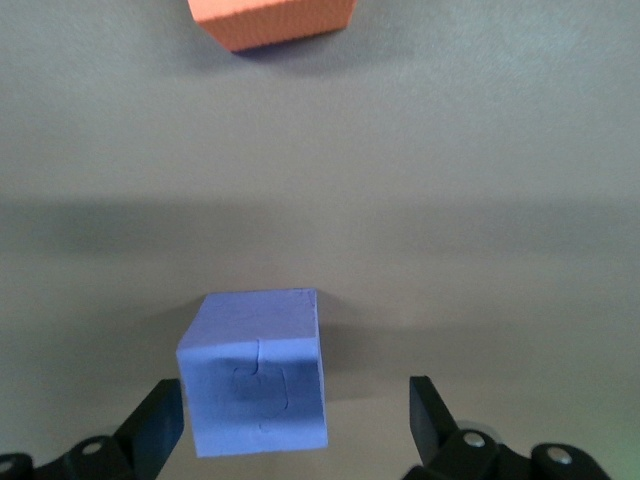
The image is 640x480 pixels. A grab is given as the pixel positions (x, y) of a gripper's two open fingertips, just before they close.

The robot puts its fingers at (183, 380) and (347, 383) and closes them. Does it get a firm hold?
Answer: Yes

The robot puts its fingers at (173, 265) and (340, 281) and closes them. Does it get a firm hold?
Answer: No

